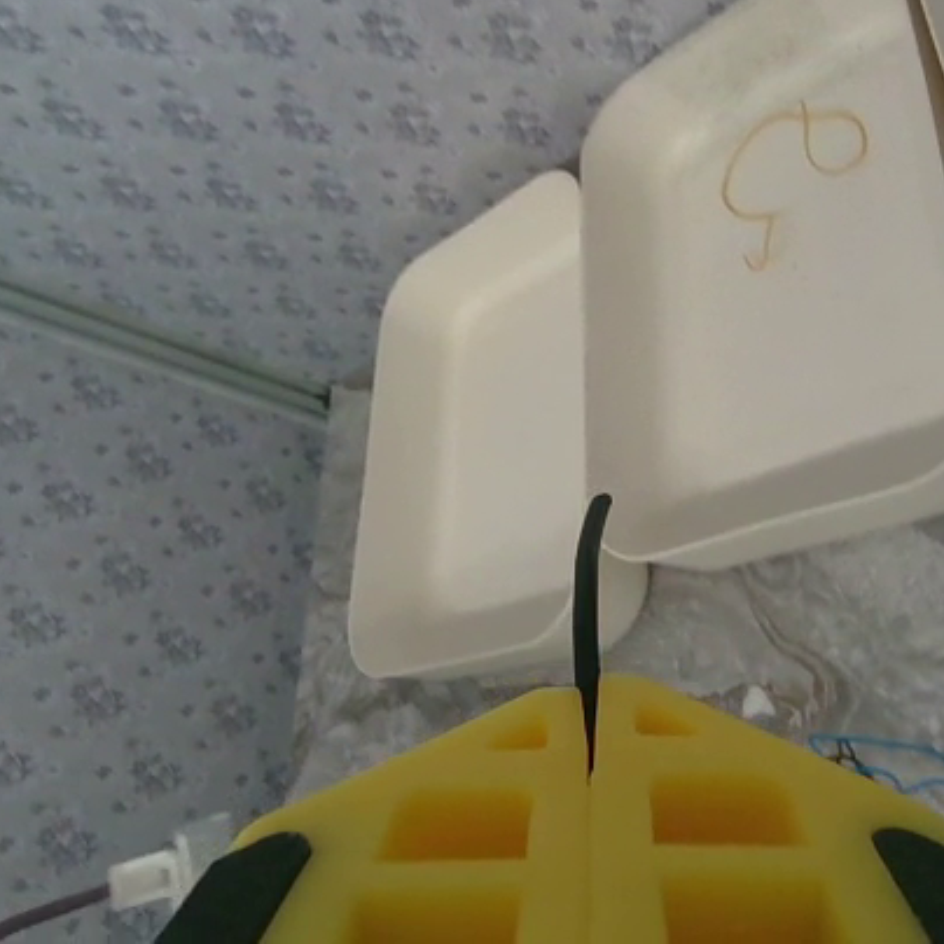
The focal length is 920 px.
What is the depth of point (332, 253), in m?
0.851
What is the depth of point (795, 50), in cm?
63.6
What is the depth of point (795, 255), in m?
0.598
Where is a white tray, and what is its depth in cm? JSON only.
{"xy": [473, 487], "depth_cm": 77.3}
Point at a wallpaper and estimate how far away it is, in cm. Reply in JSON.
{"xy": [192, 73], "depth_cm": 66.0}
